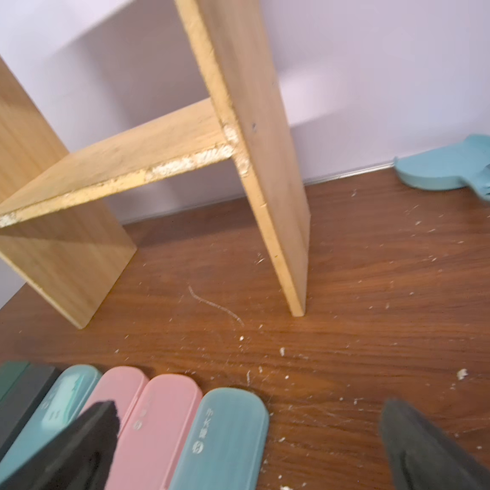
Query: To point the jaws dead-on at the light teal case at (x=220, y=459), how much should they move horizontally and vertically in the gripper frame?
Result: It's 1.8cm to the left and 17.8cm down in the gripper's frame.
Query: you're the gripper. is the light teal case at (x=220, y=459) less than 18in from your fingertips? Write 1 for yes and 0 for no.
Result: 1
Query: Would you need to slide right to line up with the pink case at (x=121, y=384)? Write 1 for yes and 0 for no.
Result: 0
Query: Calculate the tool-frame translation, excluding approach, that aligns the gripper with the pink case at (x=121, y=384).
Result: The alignment correction needed for the pink case at (x=121, y=384) in the gripper's frame is 15.3cm to the left and 21.3cm down.
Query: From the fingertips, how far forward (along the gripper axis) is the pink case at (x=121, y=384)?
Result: 19.4cm from the fingertips.
